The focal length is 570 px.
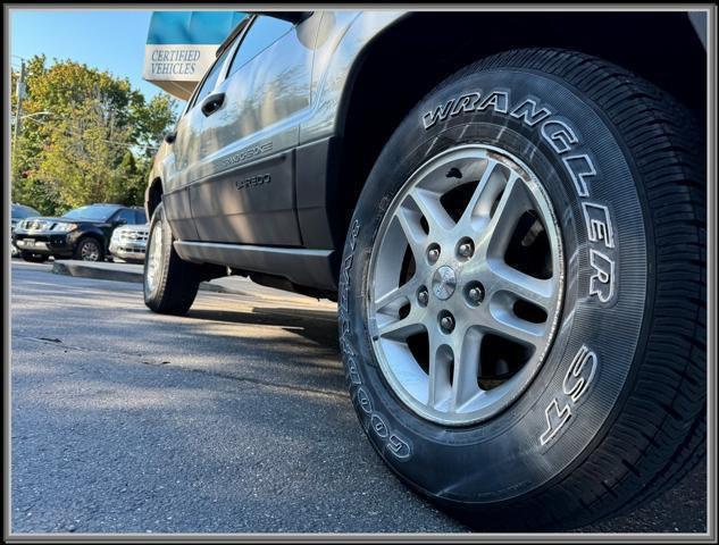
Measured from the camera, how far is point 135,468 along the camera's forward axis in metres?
1.55

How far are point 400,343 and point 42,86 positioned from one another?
31327 millimetres

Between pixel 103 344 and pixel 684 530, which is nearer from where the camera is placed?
pixel 684 530

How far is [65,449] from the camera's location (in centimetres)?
167

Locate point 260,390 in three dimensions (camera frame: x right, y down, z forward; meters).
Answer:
(-0.42, 0.50, 2.39)

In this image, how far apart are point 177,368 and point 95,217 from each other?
12048mm

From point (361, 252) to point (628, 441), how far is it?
3.03ft

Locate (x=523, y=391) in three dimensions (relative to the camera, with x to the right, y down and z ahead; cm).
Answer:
(35, 26, 122)

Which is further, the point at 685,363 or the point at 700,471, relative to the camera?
the point at 700,471

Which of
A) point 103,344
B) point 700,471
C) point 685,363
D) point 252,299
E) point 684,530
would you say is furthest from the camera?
point 252,299

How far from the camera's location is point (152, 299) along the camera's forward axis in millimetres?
4445

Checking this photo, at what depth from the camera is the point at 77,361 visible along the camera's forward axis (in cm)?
270

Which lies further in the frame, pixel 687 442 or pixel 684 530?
pixel 684 530

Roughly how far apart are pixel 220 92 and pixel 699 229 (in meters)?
2.63

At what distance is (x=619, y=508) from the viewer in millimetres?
1086

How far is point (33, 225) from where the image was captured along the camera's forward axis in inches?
487

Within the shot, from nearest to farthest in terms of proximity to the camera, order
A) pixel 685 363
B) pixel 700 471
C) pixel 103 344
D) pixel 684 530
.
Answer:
1. pixel 685 363
2. pixel 684 530
3. pixel 700 471
4. pixel 103 344

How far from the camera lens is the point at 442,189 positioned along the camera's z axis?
1.59m

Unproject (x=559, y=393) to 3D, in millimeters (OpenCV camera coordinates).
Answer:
(401, 243, 1135)

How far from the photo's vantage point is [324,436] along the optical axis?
186 cm

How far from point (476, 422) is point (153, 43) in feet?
55.9

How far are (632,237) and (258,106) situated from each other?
188 cm

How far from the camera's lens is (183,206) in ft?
12.1
